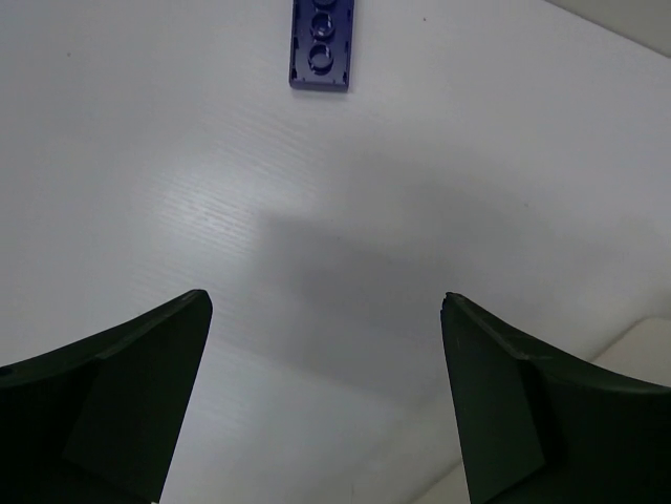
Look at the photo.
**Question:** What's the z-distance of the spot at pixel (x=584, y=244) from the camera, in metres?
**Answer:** Close to 0.239 m.

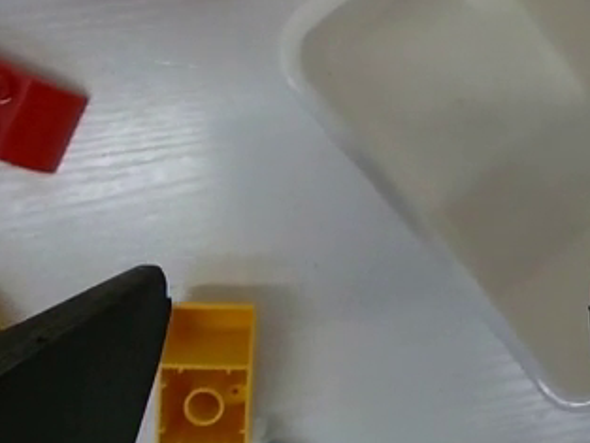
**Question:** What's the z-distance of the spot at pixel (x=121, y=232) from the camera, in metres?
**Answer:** Close to 0.295 m.

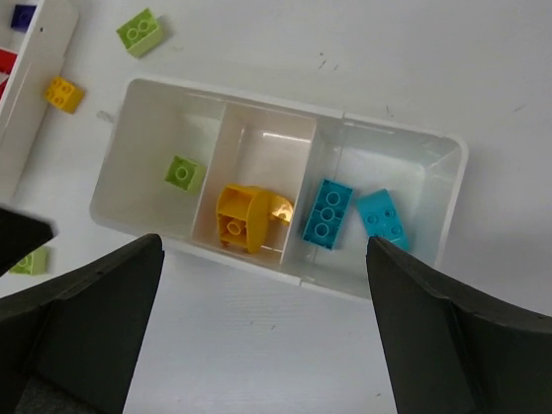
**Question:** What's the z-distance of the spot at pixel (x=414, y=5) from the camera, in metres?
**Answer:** Close to 0.394 m.

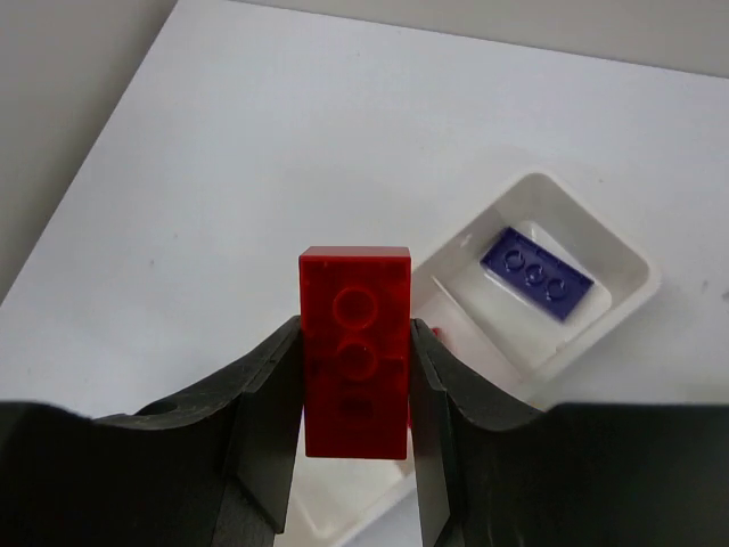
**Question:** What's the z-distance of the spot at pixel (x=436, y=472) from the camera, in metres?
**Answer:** Close to 0.073 m.

